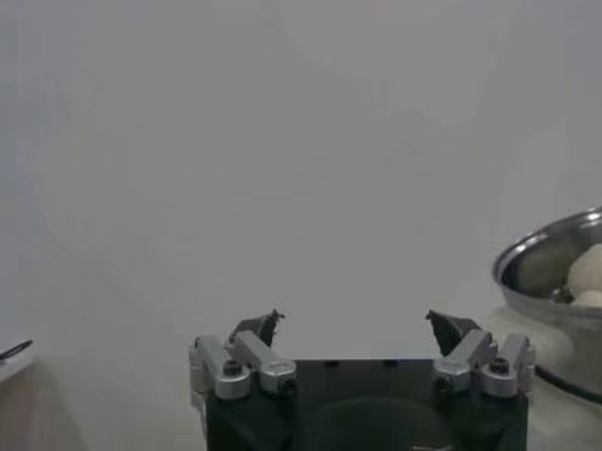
Query: Please tell me the depth of the spot at pixel (x=437, y=193) as seen from the camera.
Options: 24 inches | 114 inches | 53 inches
Result: 24 inches
Query: is the spot at pixel (x=85, y=396) more distant from the lens than the spot at pixel (x=481, y=59)
Options: Yes | No
Result: Yes
Query: Say the depth of the spot at pixel (x=304, y=72).
Options: 49 inches | 24 inches | 34 inches | 70 inches
Result: 24 inches
Query: The spot at pixel (x=601, y=326) or the spot at pixel (x=283, y=158), which one's closer?
Options: the spot at pixel (x=283, y=158) | the spot at pixel (x=601, y=326)
Result: the spot at pixel (x=601, y=326)
Query: How far from the camera would you say the spot at pixel (x=397, y=139) is?
Options: 87 inches | 46 inches | 24 inches
Result: 24 inches
Query: Find the distance between the spot at pixel (x=437, y=193) and the spot at pixel (x=283, y=158).
Options: 10 inches | 16 inches
Result: 10 inches
